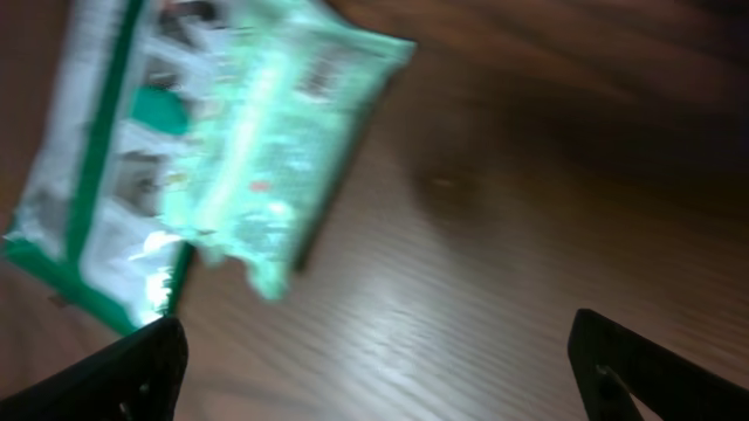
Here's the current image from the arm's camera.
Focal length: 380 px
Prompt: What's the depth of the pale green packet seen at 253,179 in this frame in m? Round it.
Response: 0.17 m

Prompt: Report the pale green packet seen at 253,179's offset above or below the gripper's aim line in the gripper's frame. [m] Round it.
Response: up by 0.01 m

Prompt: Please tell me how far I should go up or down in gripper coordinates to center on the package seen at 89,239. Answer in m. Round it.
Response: down by 0.04 m

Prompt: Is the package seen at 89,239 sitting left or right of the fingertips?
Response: left

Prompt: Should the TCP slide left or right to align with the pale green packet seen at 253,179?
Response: left

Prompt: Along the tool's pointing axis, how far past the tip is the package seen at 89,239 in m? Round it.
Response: 0.13 m

